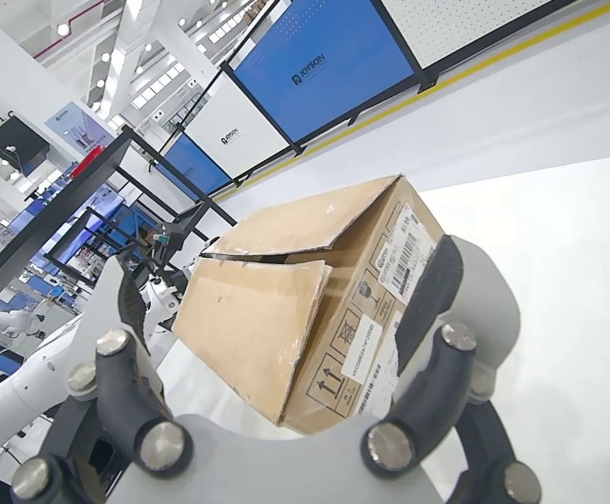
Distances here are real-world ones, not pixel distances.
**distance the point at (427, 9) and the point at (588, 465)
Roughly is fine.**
2.4 m

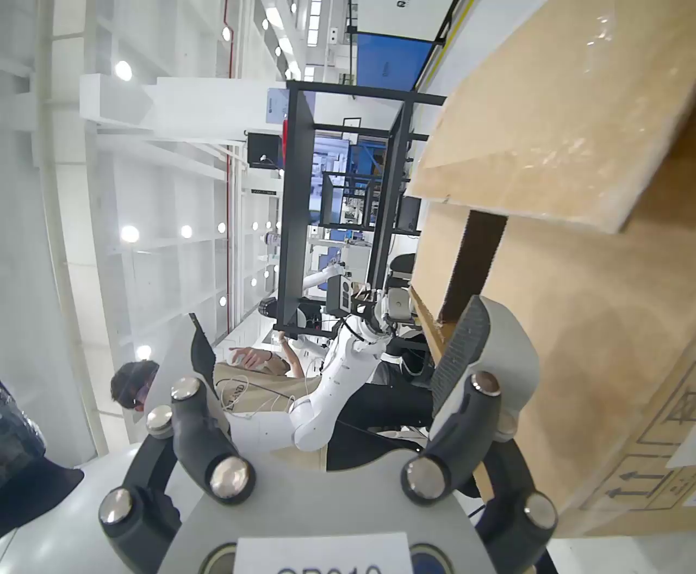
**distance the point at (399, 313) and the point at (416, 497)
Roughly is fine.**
0.4 m

